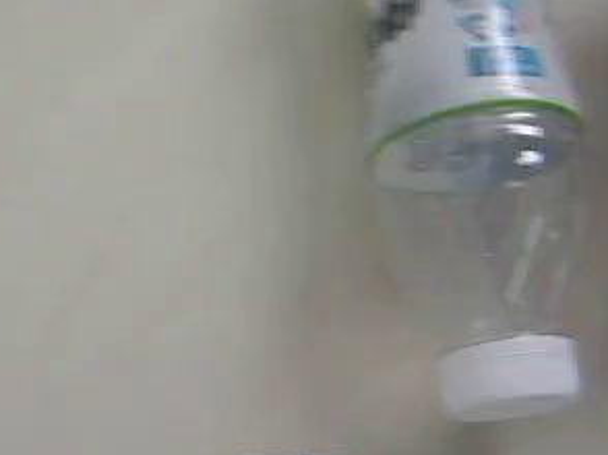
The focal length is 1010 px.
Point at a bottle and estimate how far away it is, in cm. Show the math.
Pixel: (474, 135)
Endpoints: (369, 121), (578, 109)
Size in pixels = √((578 - 369)² + (121 - 109)²) = 209 px
True size ≈ 6.6 cm
Distance from the camera = focal length × true size / size in pixels = 1010 × 6.6 / 209 = 31.9 cm
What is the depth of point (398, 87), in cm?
32.9
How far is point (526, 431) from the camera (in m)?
0.35
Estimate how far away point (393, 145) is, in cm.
32.6
